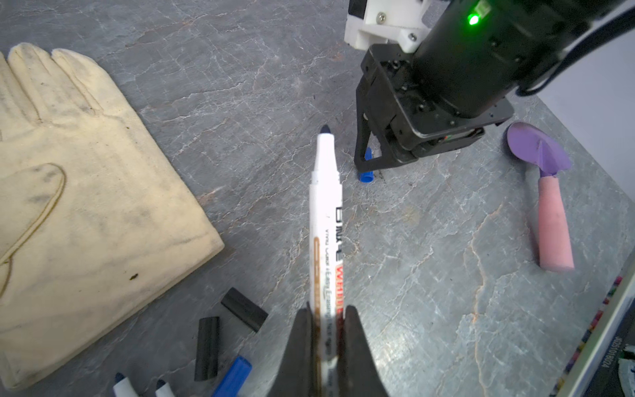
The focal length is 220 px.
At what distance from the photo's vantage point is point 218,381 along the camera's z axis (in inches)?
6.02

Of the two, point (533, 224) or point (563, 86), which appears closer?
point (533, 224)

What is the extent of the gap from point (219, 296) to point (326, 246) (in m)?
0.139

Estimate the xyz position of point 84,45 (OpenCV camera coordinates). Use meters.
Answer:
(-0.234, -0.137, 0.219)

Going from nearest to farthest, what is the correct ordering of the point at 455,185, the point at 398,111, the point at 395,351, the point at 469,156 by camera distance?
the point at 398,111, the point at 395,351, the point at 455,185, the point at 469,156

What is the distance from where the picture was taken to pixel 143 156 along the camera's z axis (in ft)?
0.613

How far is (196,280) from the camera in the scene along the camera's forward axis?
171 mm

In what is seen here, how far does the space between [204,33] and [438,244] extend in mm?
340

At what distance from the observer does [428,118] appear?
0.414 ft

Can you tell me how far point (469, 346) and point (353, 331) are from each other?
19.8 cm

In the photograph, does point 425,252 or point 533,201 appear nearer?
point 425,252

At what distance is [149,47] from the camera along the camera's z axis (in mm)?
235

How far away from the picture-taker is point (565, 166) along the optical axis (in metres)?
0.275

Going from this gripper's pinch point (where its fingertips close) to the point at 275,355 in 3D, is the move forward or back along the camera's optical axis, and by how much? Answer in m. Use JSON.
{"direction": "forward", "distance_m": 0.072}

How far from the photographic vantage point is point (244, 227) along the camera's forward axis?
0.632ft

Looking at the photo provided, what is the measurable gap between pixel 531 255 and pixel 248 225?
1.009 ft

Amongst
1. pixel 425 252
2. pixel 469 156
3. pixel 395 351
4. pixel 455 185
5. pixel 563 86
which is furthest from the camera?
pixel 563 86

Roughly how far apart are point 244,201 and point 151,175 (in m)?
0.076

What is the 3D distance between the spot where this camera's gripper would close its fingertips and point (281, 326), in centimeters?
9.5

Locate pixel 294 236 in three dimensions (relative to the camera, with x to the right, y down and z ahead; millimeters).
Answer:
(-24, 34, 199)

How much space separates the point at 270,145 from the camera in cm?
22.6

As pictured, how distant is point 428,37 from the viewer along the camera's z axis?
5.14 inches

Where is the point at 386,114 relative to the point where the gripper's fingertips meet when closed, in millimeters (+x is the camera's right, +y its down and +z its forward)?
(40, -97, 42)

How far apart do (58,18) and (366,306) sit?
39.7cm

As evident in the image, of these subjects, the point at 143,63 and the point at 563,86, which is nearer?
the point at 143,63

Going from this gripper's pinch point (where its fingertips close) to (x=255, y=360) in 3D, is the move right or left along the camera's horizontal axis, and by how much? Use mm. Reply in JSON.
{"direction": "left", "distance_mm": 48}

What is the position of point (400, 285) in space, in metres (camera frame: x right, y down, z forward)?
(0.072, 0.078, 0.205)
